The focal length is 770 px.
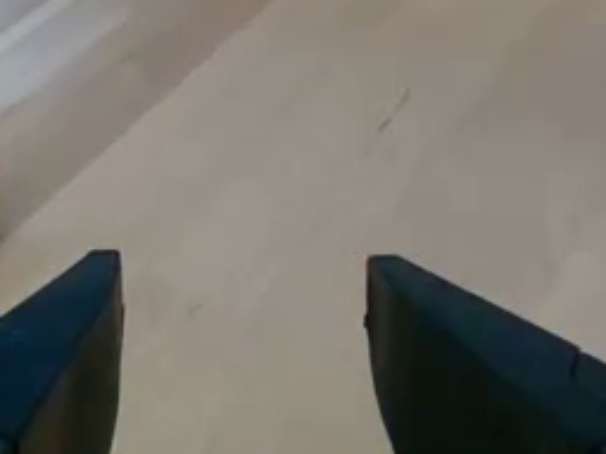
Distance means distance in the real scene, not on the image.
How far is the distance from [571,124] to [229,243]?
11.2 centimetres

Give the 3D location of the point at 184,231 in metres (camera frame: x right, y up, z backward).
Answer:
(-0.037, -0.001, -0.236)

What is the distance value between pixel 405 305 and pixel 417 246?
0.137 meters

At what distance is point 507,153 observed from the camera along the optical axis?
0.249 meters

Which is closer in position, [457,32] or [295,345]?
[295,345]

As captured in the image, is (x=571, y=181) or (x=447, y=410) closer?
(x=447, y=410)

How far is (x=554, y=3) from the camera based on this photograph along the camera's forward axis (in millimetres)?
295

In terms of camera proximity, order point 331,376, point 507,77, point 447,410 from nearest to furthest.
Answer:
1. point 447,410
2. point 331,376
3. point 507,77

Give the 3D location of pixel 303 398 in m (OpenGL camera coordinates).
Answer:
(-0.001, -0.042, -0.199)

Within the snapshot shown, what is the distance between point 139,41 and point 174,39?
15 mm

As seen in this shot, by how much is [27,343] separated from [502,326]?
4.8 centimetres

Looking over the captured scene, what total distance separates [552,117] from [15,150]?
0.593 ft

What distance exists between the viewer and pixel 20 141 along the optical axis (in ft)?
0.883

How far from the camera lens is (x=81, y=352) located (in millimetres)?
76

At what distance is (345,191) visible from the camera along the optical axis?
0.243m

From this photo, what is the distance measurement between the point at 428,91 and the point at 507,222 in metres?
0.060

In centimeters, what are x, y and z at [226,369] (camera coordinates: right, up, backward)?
(-2.1, -3.7, -20.5)

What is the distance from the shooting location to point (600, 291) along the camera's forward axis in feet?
0.705

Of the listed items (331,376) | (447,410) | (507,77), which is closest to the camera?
(447,410)

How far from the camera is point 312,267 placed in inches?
8.83

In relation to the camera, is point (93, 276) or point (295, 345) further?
point (295, 345)

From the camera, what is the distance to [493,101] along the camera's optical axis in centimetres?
26.4

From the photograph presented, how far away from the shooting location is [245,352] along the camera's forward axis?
0.208 m
